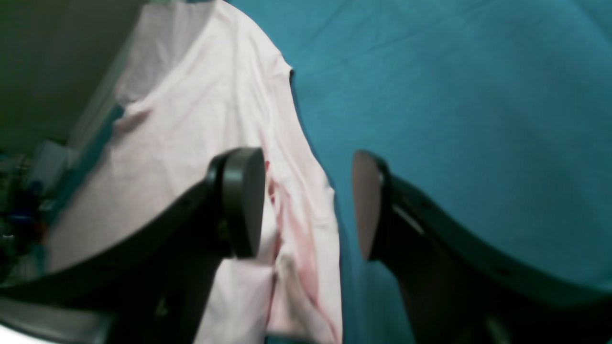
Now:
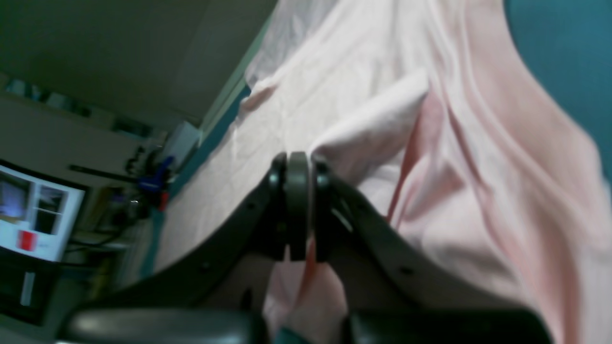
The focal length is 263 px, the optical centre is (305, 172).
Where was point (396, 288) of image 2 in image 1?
on the gripper
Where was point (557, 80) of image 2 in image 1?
[316, 126]
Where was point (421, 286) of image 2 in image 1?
on the gripper
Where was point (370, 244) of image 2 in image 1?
on the gripper
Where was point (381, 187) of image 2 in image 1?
hidden
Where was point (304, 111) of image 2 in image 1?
[178, 135]
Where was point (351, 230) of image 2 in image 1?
on the gripper
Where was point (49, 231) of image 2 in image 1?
out of view
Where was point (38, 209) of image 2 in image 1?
out of view
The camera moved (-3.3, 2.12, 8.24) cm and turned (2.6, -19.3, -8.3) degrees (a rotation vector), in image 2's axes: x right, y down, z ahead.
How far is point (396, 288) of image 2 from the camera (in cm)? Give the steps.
Match in image 1: it moves with the camera, so can't triangulate
Depth by eye ≈ 5.3 cm
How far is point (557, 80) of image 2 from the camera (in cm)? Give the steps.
Match in image 1: (316, 126)
Lens distortion: small
Without the rotation = (316, 126) rotated by (-2.6, 19.3, 8.3) degrees = (415, 144)
Parallax in x = 415 − 557 = -142 px
Pixels from centre = 415 − 305 = 110 px
Depth = (focal length × move right − pixels from centre × move ahead) ÷ parallax = (263 × (-3.3) − 110 × 8.24) ÷ (-142) = (-867.9 − 906.4) ÷ (-142) = -1774.3 ÷ (-142) = 12.5 cm
